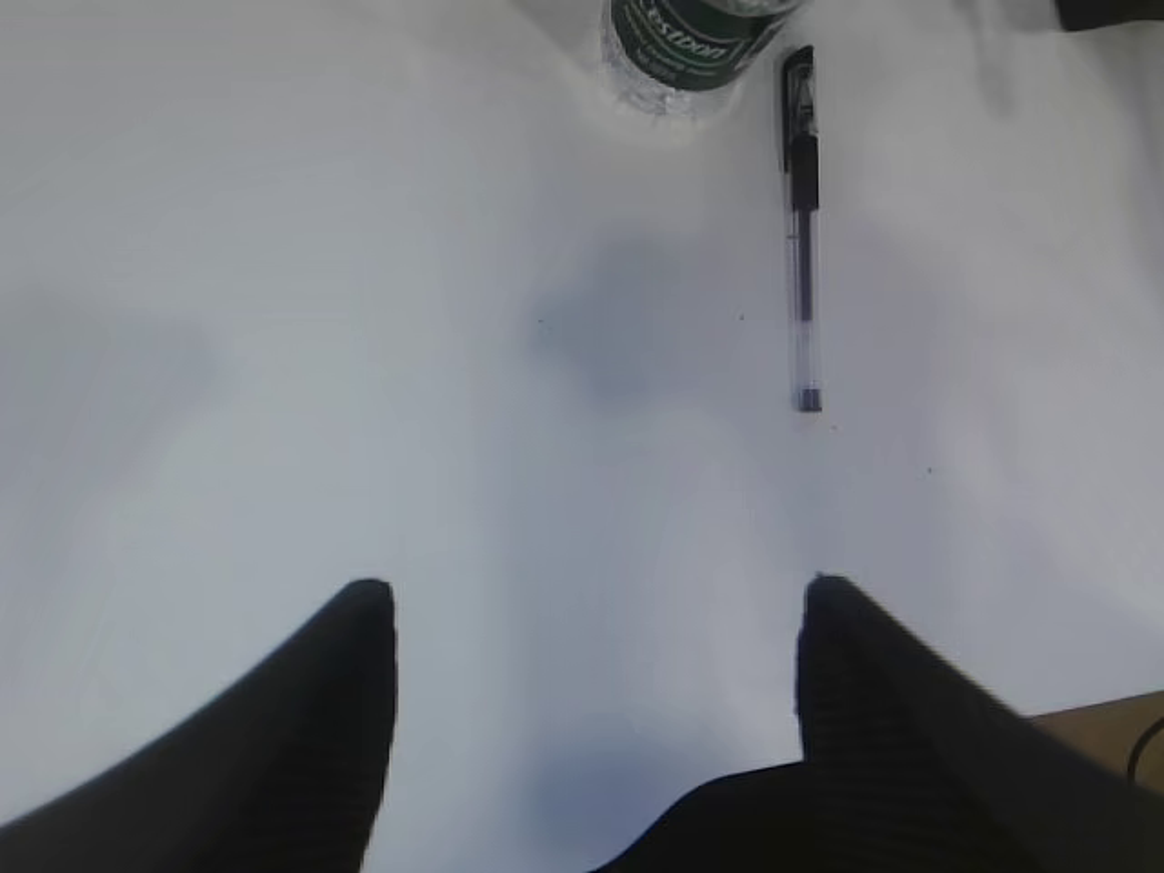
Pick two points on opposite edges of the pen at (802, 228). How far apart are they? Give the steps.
Actual size ~ 15.1 cm
Edges: (796, 50), (809, 412)
Apparent size = sqrt((809 - 796)**2 + (412 - 50)**2) = 362 px
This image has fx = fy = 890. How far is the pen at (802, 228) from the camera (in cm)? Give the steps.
Depth = focal length * actual size / apparent size = 890 * 15.1 / 362 = 37.1 cm
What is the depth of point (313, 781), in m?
0.089
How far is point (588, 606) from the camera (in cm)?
34.1
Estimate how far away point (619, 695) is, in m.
0.340
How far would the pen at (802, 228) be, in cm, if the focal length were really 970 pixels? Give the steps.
Depth = focal length * actual size / apparent size = 970 * 15.1 / 362 = 40.5 cm
